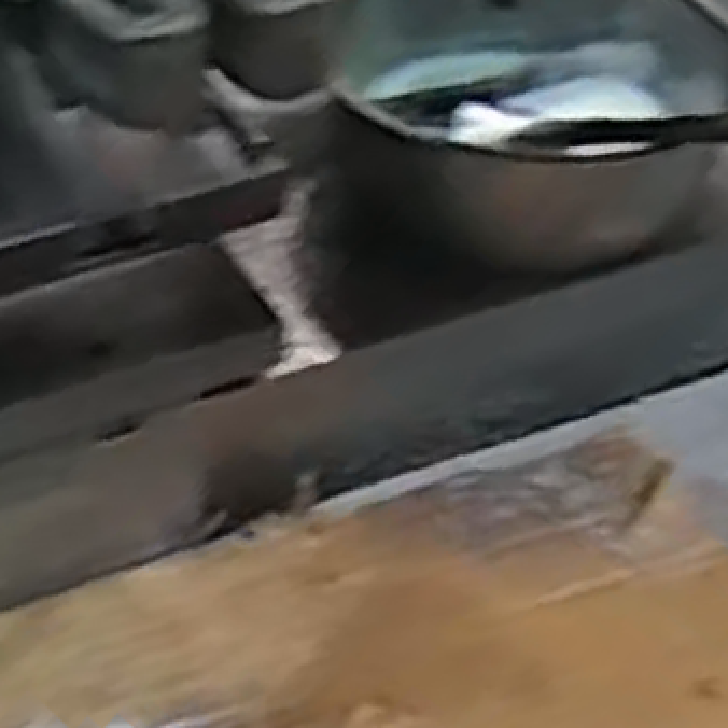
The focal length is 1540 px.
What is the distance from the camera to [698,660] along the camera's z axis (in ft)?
1.883

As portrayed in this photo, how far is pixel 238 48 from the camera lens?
0.385 metres

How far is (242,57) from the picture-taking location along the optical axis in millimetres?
386

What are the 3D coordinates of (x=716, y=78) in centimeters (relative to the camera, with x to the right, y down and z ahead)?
(16.2, -13.2, 72.1)

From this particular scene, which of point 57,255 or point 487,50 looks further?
point 487,50

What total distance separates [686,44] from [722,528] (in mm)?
235

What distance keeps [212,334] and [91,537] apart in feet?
0.305

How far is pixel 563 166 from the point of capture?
62.2cm

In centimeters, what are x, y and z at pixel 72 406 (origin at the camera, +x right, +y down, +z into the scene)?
(-10.7, 1.5, 56.1)

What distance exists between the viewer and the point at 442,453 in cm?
68.8

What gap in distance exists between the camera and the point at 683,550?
0.619 m

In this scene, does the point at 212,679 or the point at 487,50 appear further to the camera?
the point at 487,50

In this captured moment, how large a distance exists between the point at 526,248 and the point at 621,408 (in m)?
0.085

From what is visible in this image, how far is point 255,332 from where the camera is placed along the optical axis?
0.585 metres

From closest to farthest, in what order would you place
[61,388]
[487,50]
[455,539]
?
[61,388] < [455,539] < [487,50]

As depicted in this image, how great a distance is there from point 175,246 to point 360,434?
12.0cm

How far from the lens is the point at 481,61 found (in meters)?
0.731

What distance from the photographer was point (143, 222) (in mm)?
591

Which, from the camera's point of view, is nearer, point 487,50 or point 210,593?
point 210,593

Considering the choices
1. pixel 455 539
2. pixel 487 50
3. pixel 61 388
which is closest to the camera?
pixel 61 388

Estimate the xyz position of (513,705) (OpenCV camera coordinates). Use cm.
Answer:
(5.1, 11.8, 55.1)

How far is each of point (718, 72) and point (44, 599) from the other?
1.266 ft

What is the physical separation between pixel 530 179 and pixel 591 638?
18.2cm
